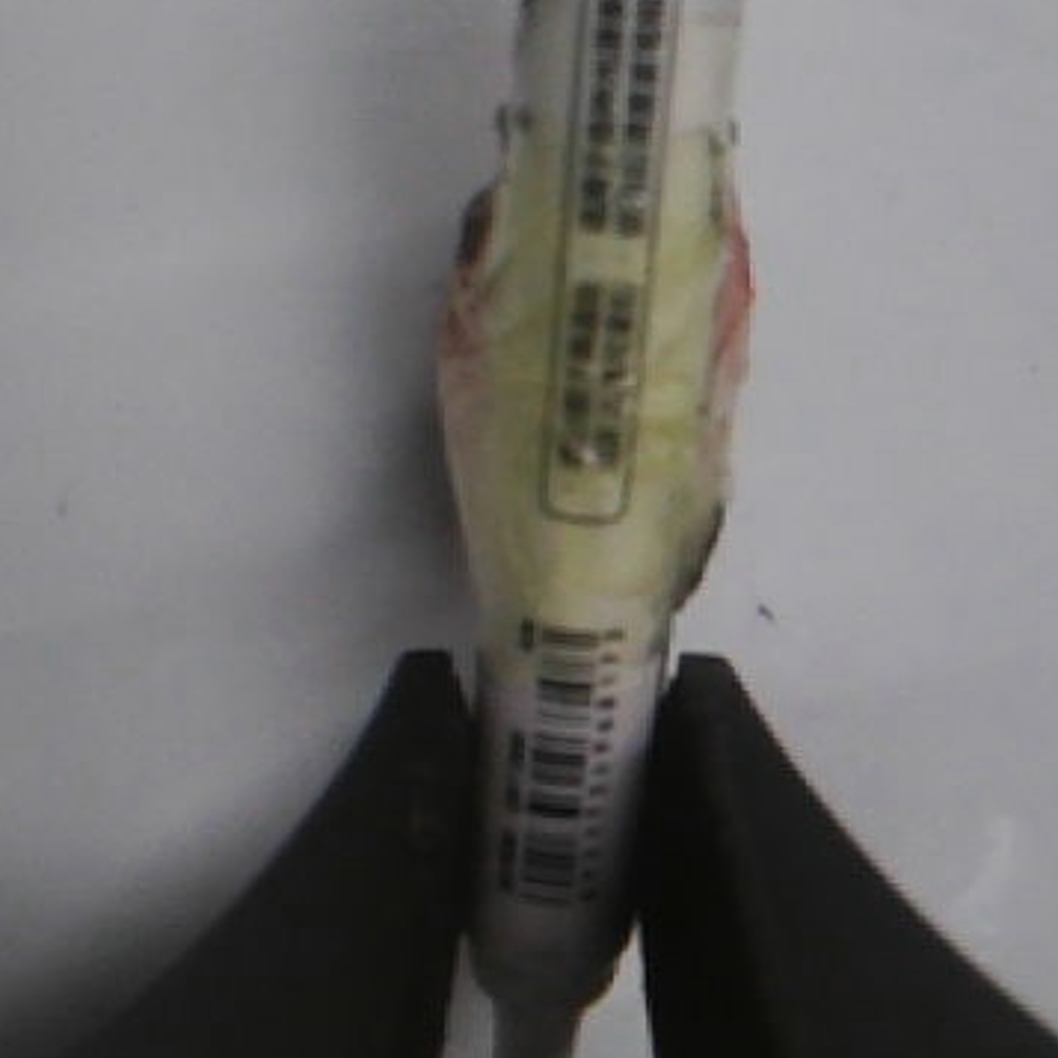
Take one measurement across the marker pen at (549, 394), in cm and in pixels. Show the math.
Physical size ≈ 2.0 cm
Edge pixels: (440, 380), (734, 419)
Size in pixels = √((734 - 440)² + (419 - 380)²) = 297 px
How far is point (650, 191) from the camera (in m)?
0.085
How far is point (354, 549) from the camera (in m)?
0.138
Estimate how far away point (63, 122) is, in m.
0.124
